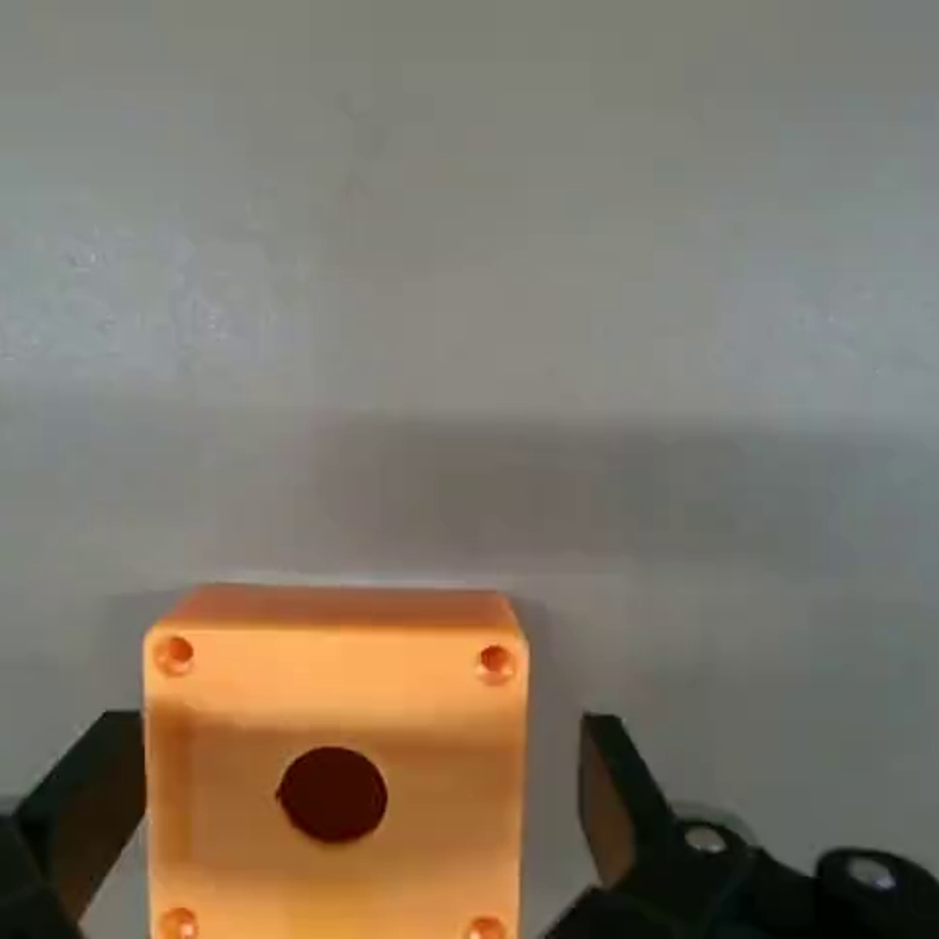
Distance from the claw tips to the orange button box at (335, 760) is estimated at 0.01 m.
